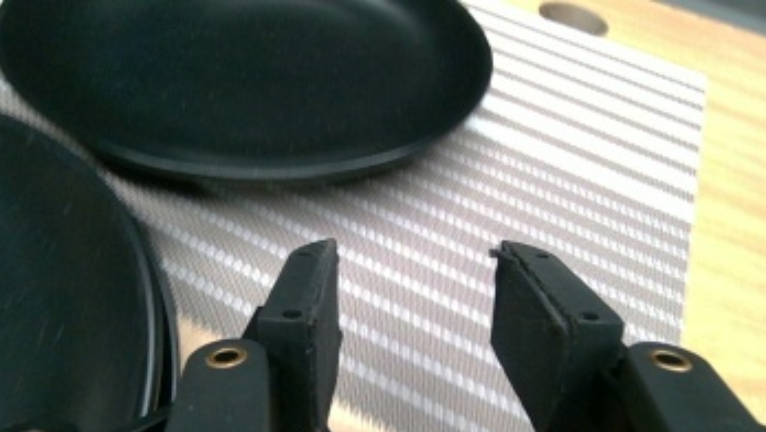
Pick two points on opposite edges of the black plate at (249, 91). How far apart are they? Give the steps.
True span: about 17.5 cm
Edges: (16, 90), (485, 90)
Span in pixels = 485 - 16 = 469 px
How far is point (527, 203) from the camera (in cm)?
20.4
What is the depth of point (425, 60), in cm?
24.1
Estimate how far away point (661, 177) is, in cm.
22.7
